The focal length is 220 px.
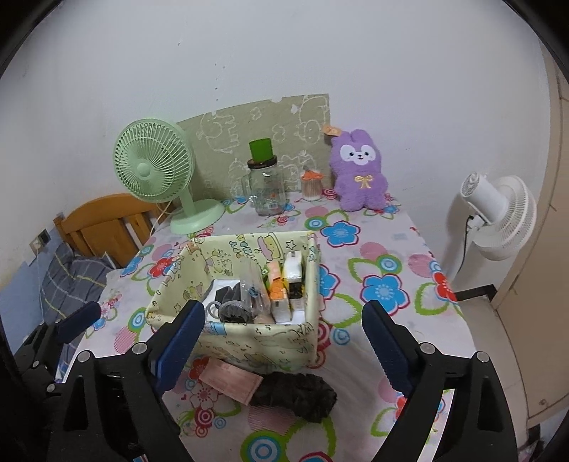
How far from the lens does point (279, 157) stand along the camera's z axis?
601mm

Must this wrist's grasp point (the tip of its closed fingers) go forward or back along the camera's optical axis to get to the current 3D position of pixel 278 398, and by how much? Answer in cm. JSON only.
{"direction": "forward", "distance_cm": 5.4}

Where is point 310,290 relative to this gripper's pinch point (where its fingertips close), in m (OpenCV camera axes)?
(0.027, 0.011, 0.088)

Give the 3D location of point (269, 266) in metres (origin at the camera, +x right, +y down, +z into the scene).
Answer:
(-0.018, 0.032, 0.304)

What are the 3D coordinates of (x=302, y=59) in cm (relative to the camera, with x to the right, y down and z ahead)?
(5.2, -47.9, 41.9)

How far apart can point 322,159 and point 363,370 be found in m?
0.544

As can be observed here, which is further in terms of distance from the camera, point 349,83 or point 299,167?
point 299,167

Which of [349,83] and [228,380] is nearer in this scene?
[228,380]

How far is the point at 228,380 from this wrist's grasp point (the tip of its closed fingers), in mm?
167

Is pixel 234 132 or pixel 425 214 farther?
pixel 425 214

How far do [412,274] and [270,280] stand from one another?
0.795 feet

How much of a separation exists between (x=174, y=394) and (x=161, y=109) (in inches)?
28.39

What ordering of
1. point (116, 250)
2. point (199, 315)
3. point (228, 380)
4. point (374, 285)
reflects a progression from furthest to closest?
point (116, 250) → point (374, 285) → point (228, 380) → point (199, 315)

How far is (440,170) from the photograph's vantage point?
0.553m

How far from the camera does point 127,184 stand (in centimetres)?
42.8

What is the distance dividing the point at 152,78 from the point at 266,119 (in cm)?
40.4

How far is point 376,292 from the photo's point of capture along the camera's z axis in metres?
0.314

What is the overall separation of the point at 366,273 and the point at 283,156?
0.414m

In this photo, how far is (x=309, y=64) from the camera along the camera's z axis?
0.427m

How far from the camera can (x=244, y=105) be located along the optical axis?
51.2 centimetres

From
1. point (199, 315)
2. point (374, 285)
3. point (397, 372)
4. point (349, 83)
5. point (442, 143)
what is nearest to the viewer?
point (397, 372)

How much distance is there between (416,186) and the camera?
1.971ft

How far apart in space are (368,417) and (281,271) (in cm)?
22.3

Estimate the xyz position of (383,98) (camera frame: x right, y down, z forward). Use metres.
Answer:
(0.276, -0.398, 0.459)

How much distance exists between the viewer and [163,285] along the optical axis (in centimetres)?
25.6

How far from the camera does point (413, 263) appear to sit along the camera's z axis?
0.346m

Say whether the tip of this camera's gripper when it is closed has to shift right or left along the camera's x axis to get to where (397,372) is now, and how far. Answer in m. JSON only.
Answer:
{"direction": "right", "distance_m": 0.045}
